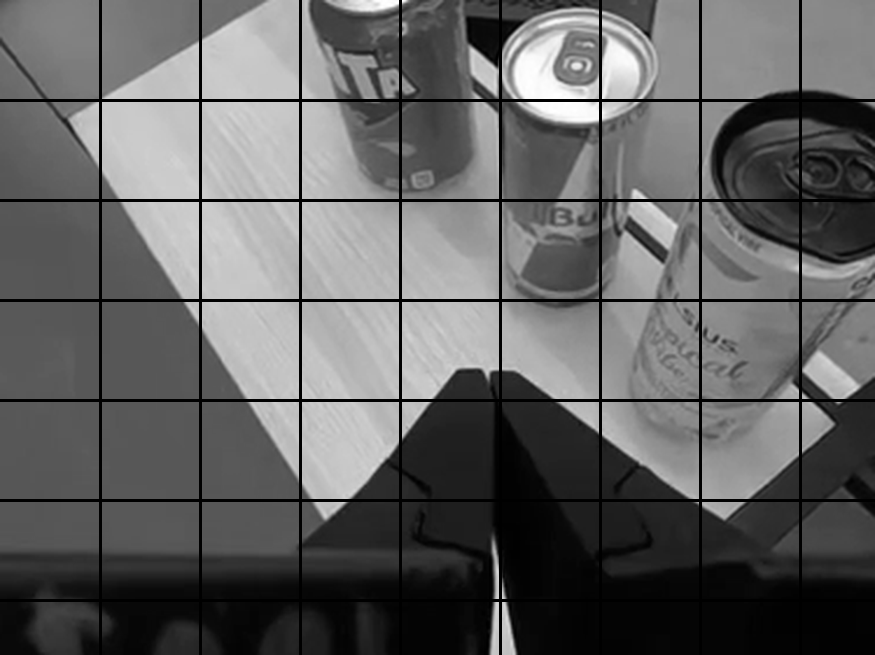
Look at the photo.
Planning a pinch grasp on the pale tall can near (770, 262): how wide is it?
51mm.
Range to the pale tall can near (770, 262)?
193mm.
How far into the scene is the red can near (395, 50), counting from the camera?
309mm.
